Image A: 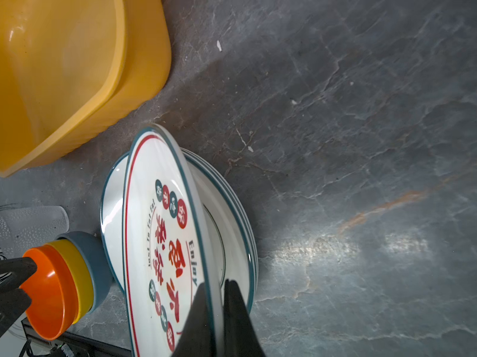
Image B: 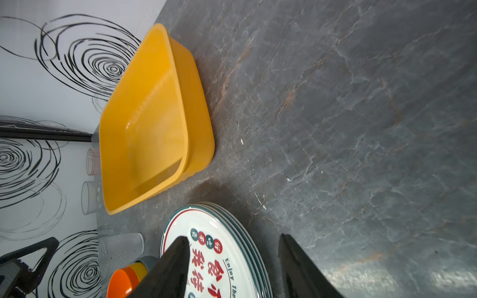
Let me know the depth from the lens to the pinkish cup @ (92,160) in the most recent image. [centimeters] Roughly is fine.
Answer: 46 cm, roughly.
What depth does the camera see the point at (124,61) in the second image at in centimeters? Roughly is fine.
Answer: Roughly 55 cm.
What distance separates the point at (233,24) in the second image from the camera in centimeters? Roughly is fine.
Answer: 26 cm from the camera.
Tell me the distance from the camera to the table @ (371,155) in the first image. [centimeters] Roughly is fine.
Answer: I'd say 15 cm.
